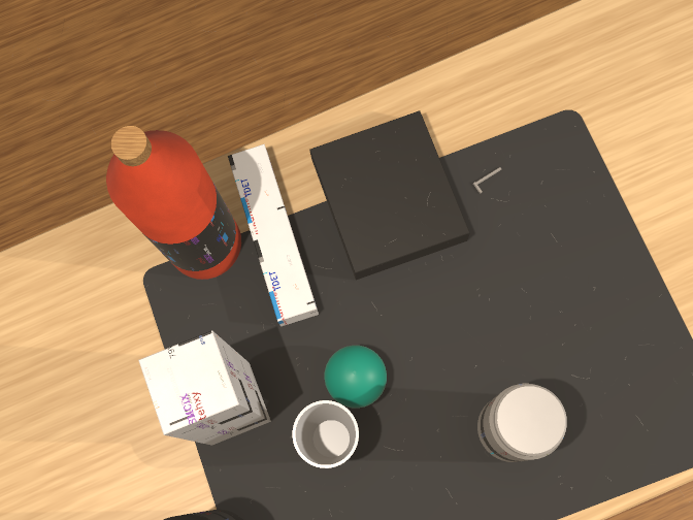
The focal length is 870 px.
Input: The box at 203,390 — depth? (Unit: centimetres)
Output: 74.8 cm
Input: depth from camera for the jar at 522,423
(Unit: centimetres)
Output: 81.0 cm
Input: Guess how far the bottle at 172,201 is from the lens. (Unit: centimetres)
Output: 76.4 cm
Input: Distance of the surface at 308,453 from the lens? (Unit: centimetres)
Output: 88.1 cm
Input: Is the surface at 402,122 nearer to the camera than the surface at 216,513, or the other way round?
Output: the surface at 216,513
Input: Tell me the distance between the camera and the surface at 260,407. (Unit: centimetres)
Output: 90.5 cm
